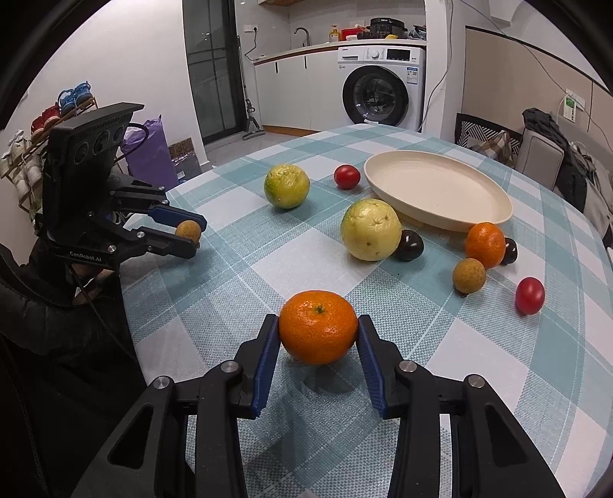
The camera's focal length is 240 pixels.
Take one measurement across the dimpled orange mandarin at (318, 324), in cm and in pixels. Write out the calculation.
Real span ≈ 3.5 cm
Endpoints: (318, 290), (318, 365)
Span in pixels = 365 − 290 = 75 px
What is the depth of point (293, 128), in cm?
222.0
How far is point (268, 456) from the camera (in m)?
0.090
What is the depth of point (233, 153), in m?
2.044
